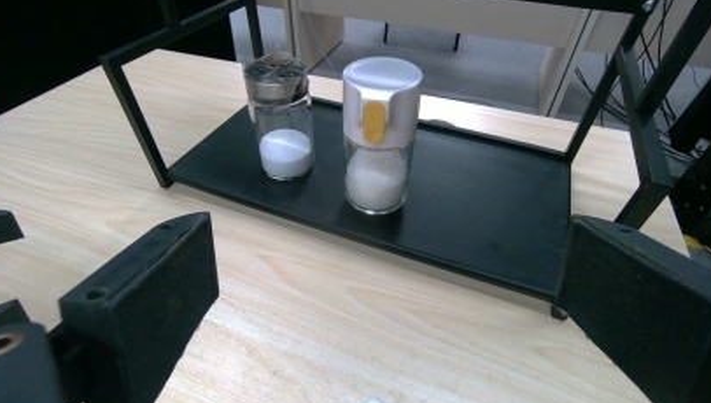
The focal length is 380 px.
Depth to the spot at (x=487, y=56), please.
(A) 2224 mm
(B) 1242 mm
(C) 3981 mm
A
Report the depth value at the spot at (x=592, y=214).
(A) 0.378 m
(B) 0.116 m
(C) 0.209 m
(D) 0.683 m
A
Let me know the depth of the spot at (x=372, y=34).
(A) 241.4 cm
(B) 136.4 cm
A
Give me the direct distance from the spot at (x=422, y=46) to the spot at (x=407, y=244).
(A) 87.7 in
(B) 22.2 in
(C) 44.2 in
A
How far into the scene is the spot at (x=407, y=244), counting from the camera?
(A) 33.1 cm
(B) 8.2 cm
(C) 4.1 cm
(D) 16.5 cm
A
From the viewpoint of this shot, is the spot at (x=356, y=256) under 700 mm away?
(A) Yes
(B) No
A
